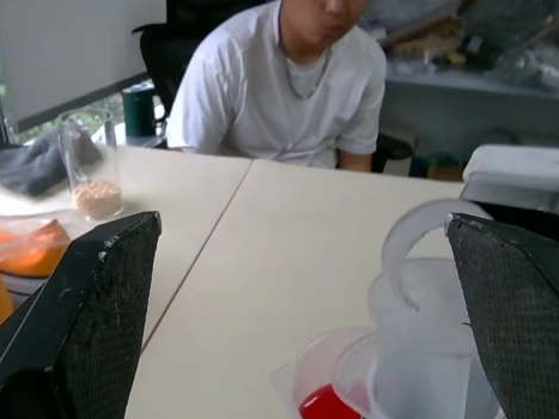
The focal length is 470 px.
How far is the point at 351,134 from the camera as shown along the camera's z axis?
100.4cm

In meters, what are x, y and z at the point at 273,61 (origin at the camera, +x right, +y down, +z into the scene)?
(-0.012, -0.291, 0.918)

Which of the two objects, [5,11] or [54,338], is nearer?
[54,338]

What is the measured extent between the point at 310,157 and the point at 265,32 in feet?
0.890

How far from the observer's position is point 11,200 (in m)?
0.589

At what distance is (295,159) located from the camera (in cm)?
100.9

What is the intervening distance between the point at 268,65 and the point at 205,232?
0.484 meters

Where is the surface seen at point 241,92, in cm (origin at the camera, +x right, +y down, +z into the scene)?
(-7.7, -23.6, 94.3)

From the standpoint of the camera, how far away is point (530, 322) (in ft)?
0.243

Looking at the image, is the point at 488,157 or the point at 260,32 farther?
the point at 260,32

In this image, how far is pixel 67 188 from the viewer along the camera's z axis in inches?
24.34

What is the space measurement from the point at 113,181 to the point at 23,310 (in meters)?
0.542

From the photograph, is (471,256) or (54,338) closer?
(54,338)

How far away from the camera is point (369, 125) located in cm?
99.9

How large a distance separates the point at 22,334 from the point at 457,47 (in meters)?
1.724

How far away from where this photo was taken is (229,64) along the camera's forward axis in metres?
0.921

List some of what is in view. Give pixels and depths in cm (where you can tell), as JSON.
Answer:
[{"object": "plunger ring", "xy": [419, 251]}, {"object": "white shirt", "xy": [281, 84], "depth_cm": 93.7}]

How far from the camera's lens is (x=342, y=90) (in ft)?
3.102
